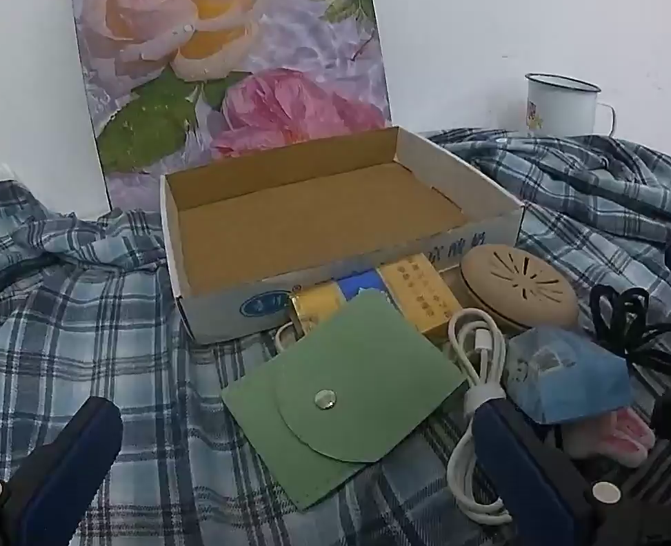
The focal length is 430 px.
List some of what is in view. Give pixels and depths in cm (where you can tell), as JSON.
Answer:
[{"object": "tan round vented disc", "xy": [519, 289], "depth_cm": 23.0}, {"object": "open cardboard box", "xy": [333, 220], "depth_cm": 34.7}, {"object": "white cable", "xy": [478, 365]}, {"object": "yellow packet", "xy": [419, 293], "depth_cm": 23.2}, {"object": "green snap pouch", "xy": [347, 400], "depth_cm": 18.4}, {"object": "blue mask pack", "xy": [567, 375], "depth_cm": 14.5}]

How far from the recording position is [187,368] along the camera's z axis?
210 mm

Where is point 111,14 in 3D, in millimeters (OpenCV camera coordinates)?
(-206, -248, 306)

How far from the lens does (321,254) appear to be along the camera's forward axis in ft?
1.019

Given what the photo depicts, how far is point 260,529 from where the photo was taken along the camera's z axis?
150 millimetres

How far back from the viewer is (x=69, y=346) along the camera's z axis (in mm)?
234

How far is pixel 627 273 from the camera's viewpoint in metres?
0.274

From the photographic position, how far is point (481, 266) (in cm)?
23.9

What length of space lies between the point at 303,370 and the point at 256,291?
0.183 feet

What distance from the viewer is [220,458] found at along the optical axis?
0.578 ft

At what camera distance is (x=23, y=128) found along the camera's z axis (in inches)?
13.60

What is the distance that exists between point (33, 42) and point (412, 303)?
1.435ft

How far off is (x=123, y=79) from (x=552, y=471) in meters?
0.421

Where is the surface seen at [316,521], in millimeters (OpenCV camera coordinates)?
(-6, 102, 153)

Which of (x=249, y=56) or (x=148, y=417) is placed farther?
(x=249, y=56)

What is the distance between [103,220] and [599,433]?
40.2 centimetres

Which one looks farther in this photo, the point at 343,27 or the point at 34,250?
the point at 343,27
